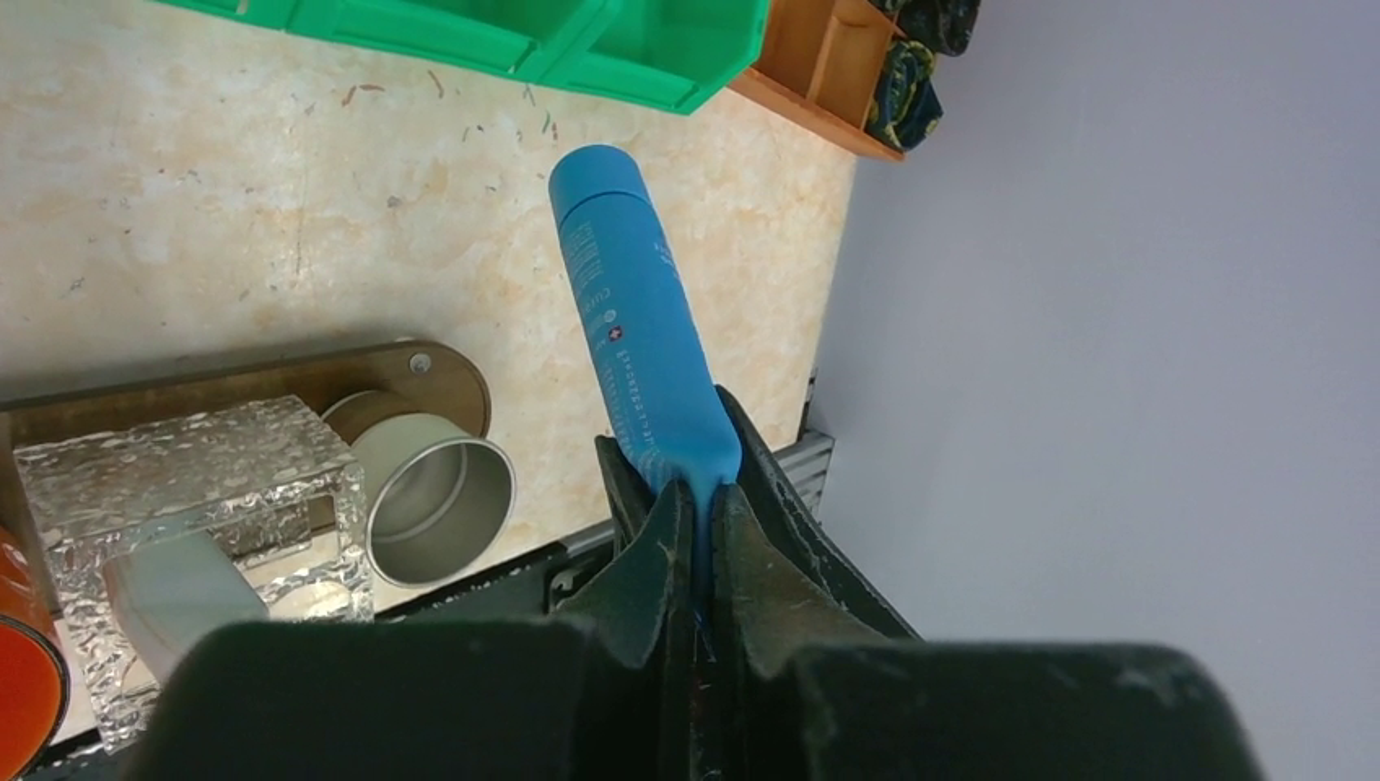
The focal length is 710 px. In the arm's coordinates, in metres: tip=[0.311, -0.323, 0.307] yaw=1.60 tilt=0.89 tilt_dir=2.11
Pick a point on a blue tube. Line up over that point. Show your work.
Blue tube: at (672, 427)
Where the gripper would land: (631, 443)
Gap right in the image ≈ 0.001 m
Gap up in the image ≈ 0.009 m
Image right, in the arm's axes = (cos(yaw), sin(yaw)) = (cos(1.60), sin(1.60)) = (-0.029, 1.000)
Image up, in the arm's axes = (-sin(yaw), cos(yaw)) = (-1.000, -0.029)
Move = gap right × image right + gap up × image up = 0.001 × (-0.029, 1.000) + 0.009 × (-1.000, -0.029) = (-0.009, 0.001) m
Target = tip + move = (0.311, -0.323) + (-0.009, 0.001) = (0.302, -0.322) m
Length of the move = √((-0.009)² + 0.001²) = 0.009 m
Already lined up (within 0.02 m)? 0.009 < 0.02, so yes
